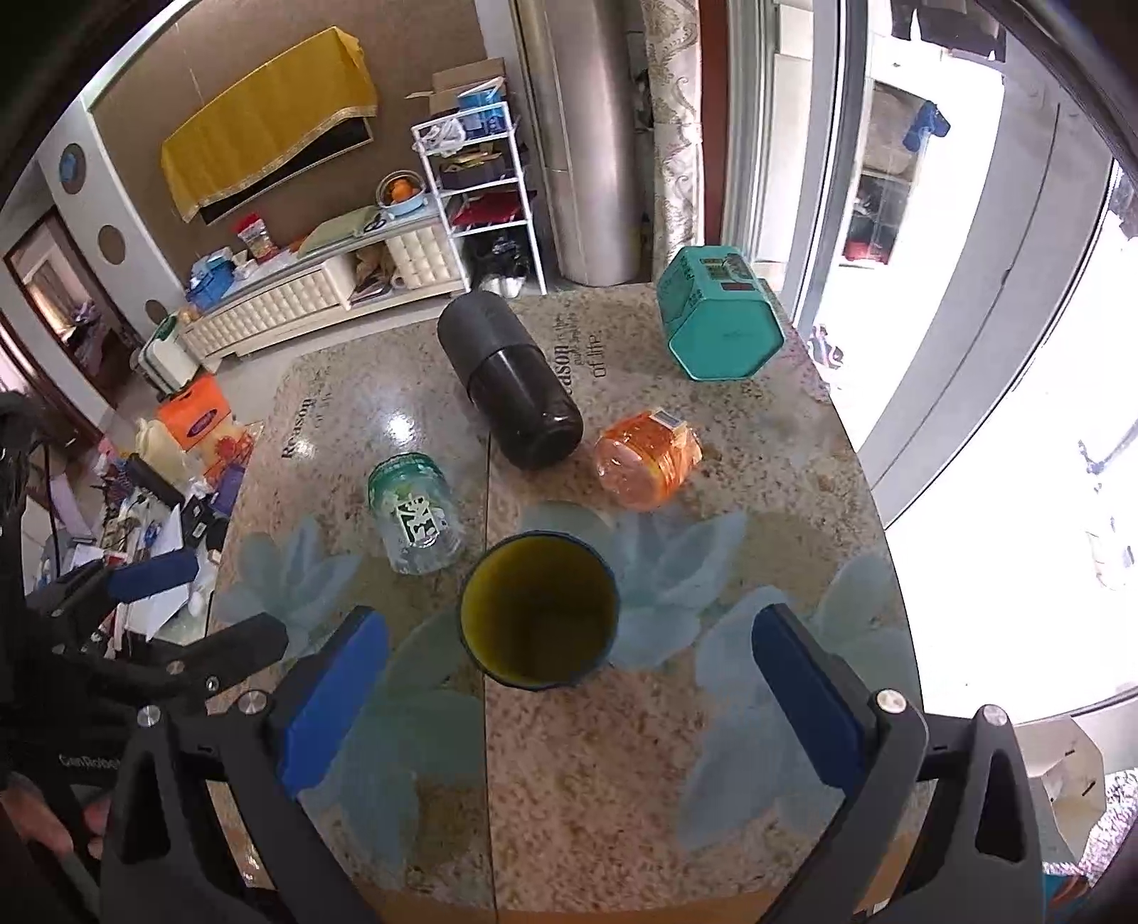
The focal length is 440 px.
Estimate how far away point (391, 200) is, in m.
1.409
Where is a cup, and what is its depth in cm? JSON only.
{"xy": [539, 604], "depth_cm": 28.5}
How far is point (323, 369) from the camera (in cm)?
49.0
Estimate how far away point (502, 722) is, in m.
0.267
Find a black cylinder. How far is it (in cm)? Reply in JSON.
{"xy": [531, 415], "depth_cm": 31.8}
